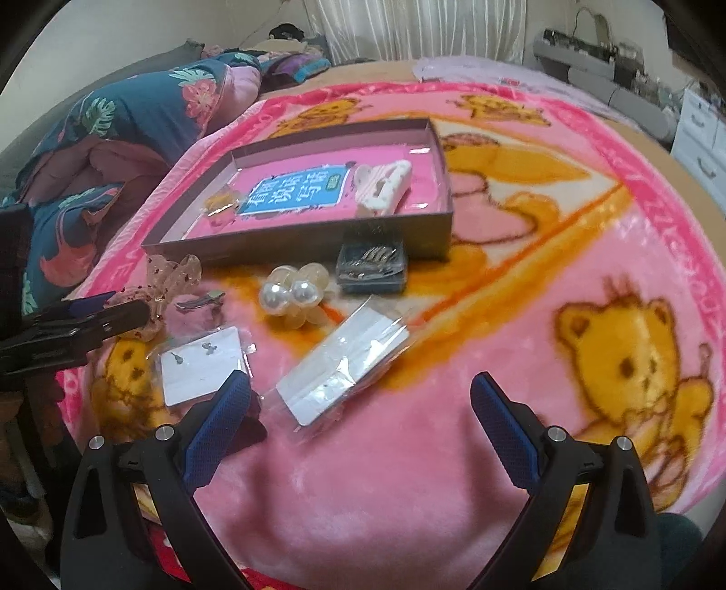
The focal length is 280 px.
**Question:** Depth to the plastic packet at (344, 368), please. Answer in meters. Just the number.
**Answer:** 0.13

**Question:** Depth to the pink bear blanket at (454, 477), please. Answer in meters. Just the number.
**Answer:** 0.11

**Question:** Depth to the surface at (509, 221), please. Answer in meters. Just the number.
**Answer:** 0.21

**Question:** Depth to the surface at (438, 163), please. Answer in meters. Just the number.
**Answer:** 0.24

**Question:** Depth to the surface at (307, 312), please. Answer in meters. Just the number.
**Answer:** 0.17

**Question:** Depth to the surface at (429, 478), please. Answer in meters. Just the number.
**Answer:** 0.11

